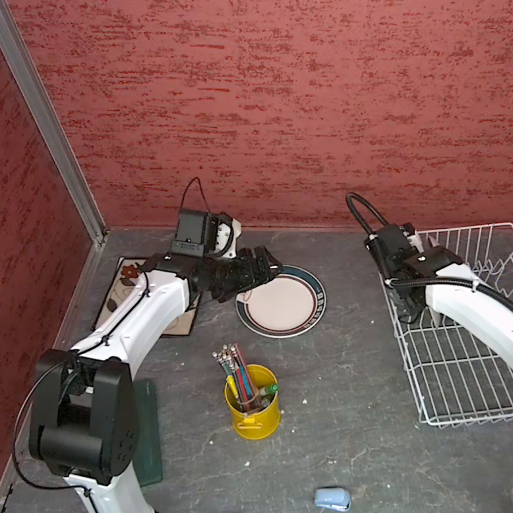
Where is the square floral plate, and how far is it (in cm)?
(184, 324), 102.5 cm
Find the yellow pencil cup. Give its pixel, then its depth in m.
(254, 413), 0.803 m
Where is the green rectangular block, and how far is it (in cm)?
(147, 470), 83.9 cm
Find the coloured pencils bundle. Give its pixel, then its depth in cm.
(234, 364), 80.4 cm
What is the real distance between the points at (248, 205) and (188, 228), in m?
0.511
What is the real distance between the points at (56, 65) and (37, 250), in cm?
37.5
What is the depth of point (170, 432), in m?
0.901
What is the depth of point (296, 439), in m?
0.894
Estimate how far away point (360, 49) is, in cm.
90.6
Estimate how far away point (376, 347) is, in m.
1.035
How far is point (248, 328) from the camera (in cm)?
102.7
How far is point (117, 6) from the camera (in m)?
0.855
